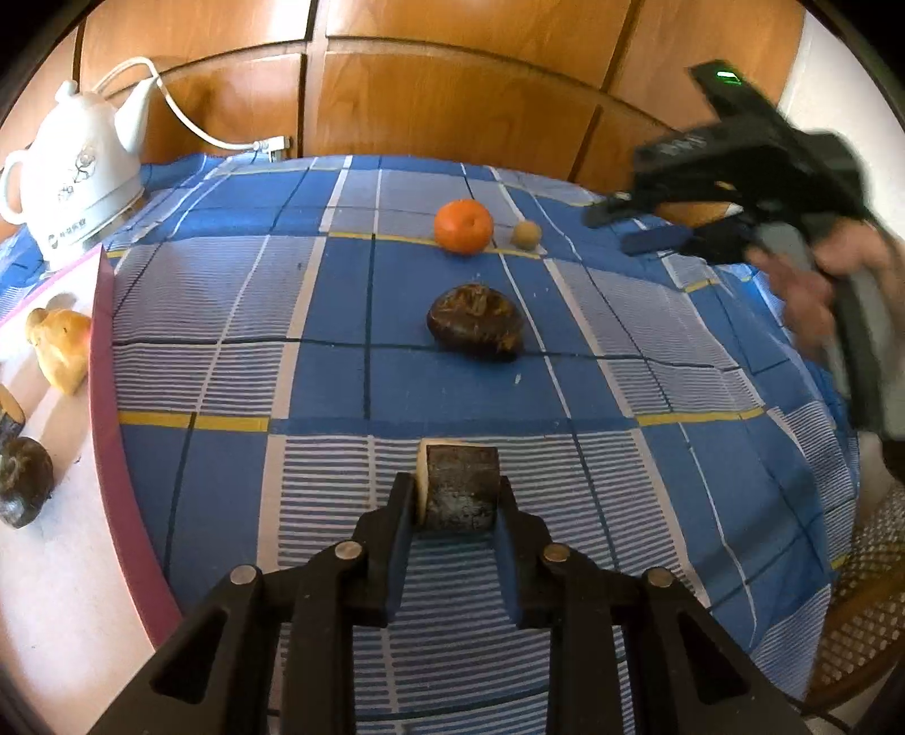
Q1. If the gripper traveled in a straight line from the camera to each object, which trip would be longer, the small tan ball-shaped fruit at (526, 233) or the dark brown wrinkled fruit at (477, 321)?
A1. The small tan ball-shaped fruit

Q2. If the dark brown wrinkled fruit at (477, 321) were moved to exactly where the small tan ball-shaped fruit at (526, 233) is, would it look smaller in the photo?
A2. Yes

